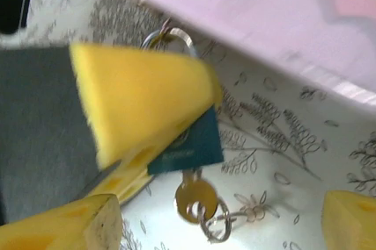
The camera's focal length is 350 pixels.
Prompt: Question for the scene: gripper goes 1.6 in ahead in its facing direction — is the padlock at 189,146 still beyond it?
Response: nope

